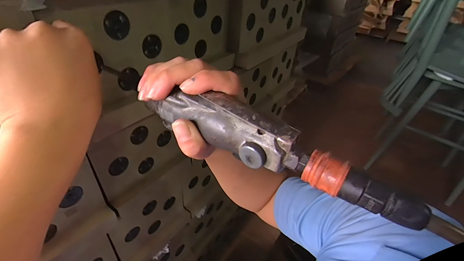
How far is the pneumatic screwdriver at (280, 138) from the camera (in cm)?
18.5
